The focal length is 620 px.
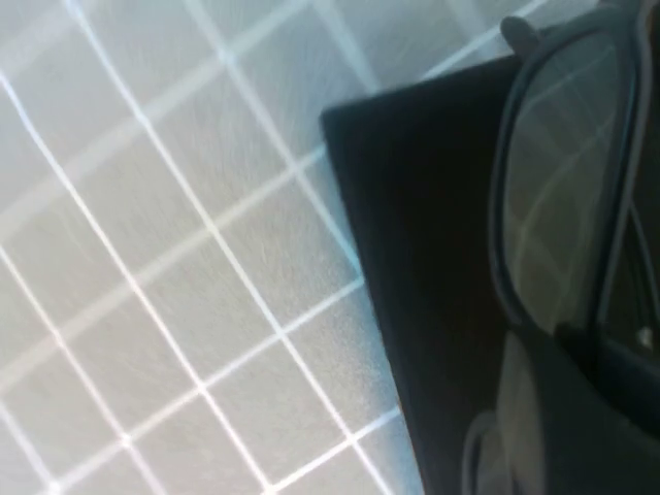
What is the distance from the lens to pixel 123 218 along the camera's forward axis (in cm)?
24.9

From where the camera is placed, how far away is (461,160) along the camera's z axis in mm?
223

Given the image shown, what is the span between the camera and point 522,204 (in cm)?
22.0

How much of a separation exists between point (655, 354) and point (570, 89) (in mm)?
94

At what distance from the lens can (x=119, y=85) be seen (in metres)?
0.25

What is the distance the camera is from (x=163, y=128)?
24.4 cm

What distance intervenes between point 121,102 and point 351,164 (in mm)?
95

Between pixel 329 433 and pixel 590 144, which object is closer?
pixel 590 144

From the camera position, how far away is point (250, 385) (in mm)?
246

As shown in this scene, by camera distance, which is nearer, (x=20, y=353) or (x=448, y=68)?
(x=448, y=68)

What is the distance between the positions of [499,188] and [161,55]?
0.14m

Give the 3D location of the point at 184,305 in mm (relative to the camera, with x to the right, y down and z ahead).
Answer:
(-55, 21, 248)

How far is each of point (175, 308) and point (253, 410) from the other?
2.01 inches

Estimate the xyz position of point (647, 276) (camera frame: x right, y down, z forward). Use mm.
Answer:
(109, 8, 210)

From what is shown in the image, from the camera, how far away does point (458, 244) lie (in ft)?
0.74

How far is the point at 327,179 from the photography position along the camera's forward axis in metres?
0.24
